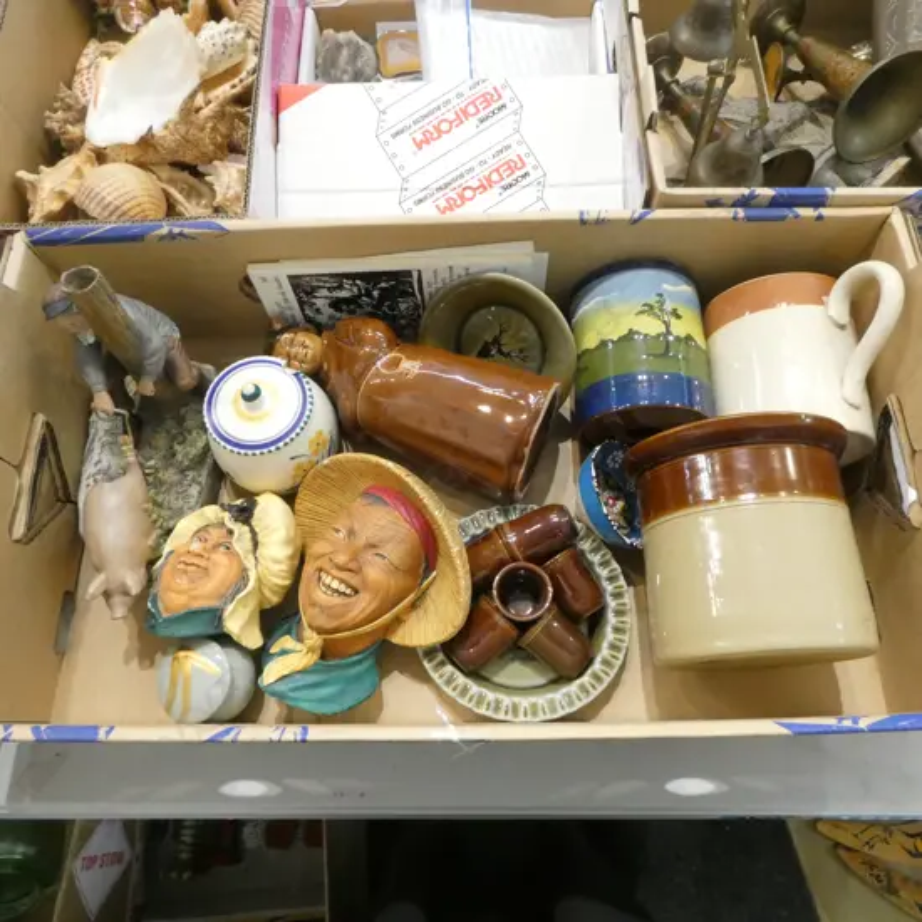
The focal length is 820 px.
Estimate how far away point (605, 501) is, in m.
0.512
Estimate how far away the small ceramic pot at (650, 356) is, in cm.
55.5
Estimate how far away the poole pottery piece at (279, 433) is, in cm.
55.3
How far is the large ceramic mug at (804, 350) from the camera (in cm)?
53.8
